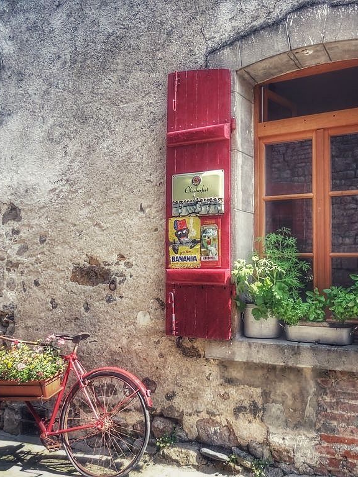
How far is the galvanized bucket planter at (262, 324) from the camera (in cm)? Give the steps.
Edges: (243, 321), (279, 321)
Physical span ≈ 25.8 cm
Span in pixels = 279 − 243 = 36 px
Focal length ≈ 490 px
Depth = focal length × physical span ÷ span in pixels = 490 × 25.8 ÷ 36 = 351.2 cm
